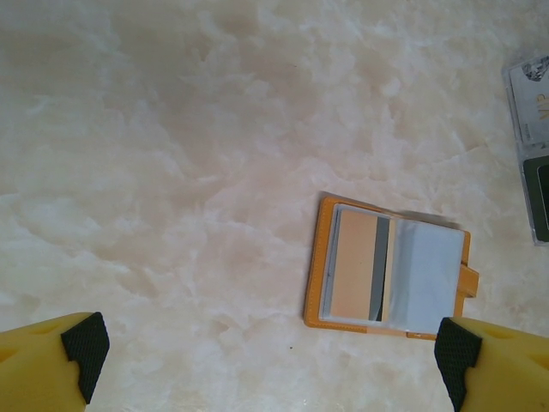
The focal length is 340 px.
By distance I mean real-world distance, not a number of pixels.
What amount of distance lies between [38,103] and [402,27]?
0.322 metres

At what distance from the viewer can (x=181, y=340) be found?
0.766ft

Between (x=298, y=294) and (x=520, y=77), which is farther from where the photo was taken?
(x=520, y=77)

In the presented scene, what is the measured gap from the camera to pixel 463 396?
0.082 m

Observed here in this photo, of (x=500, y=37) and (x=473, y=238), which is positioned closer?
(x=473, y=238)

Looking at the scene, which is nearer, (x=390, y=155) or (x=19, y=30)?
(x=19, y=30)

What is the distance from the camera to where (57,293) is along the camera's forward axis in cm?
21.1

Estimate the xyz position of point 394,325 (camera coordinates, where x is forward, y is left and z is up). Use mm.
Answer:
(278, -104, -97)

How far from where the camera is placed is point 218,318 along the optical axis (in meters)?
0.243

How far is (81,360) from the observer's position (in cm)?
8.3

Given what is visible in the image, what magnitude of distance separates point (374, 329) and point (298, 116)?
7.35 inches

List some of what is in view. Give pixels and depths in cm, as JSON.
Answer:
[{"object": "tan credit card", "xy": [357, 267], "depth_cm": 27.4}]

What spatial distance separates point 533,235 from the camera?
0.362 m

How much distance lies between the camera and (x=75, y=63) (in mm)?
227

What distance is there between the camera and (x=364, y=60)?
12.15 inches

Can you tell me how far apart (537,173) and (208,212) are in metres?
0.350

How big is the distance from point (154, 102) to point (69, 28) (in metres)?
0.073

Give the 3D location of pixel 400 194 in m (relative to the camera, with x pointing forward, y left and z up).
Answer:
(0.308, -0.120, 0.013)
